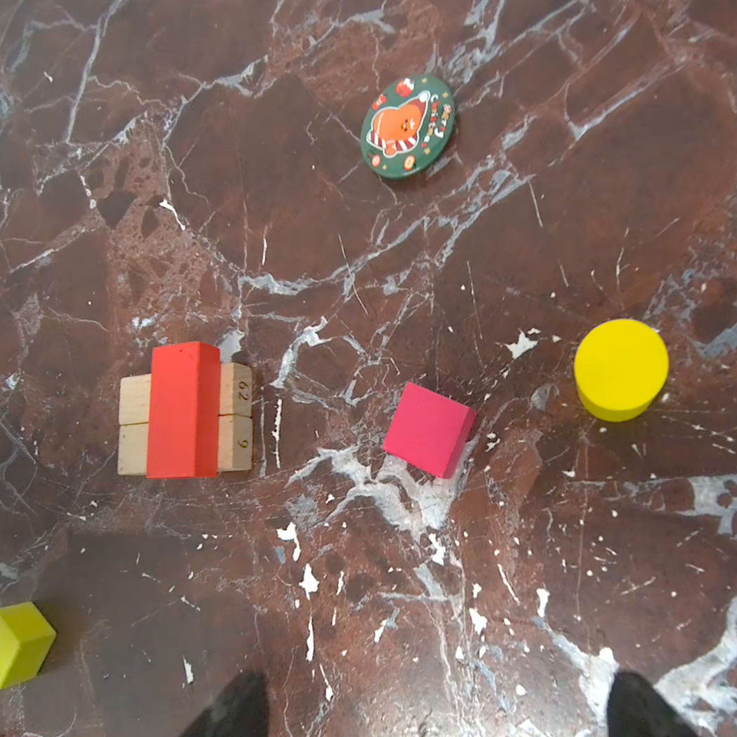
- If you stood in front of the camera looking at it, would the yellow cylinder at column 624, row 354 be on your right? Format: JSON
- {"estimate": "no"}
- If the yellow cylinder at column 624, row 354 were turned to face the red block at column 432, row 422, would it be facing to the left or right in the photo? Format: JSON
- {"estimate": "left"}
